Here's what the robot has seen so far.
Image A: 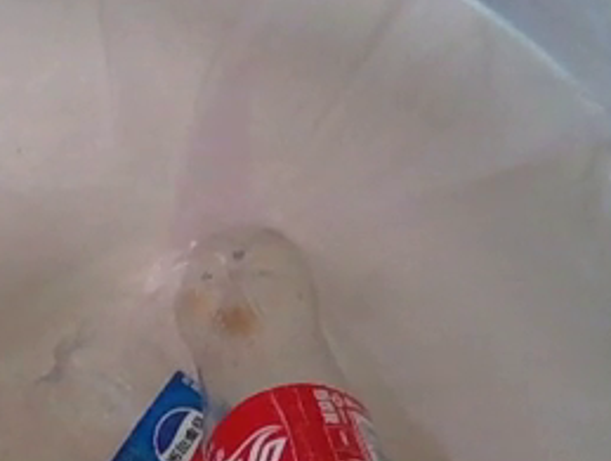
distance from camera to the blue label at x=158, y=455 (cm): 36
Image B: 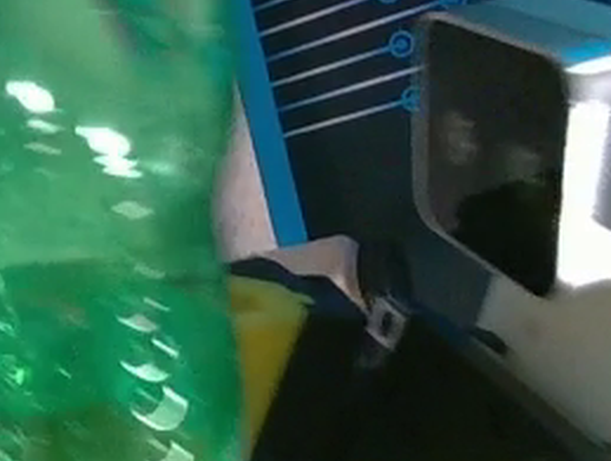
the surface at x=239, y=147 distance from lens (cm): 59
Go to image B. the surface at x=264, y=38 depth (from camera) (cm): 66
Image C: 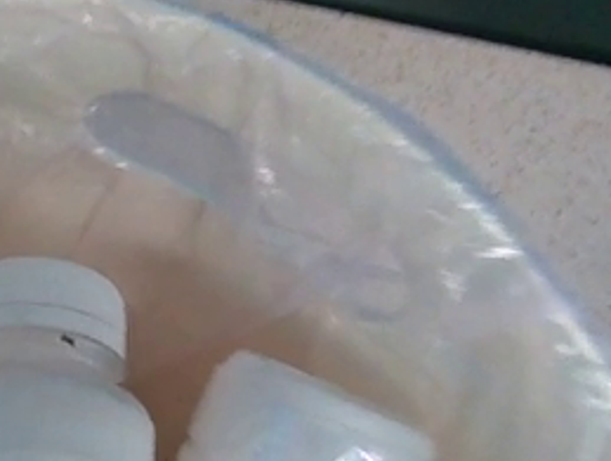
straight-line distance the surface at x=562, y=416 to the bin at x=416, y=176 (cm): 6
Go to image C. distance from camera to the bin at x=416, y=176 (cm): 19
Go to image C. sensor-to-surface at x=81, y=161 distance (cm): 21
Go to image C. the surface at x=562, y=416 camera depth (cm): 19
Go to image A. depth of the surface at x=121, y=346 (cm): 41
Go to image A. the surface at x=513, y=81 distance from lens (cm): 24
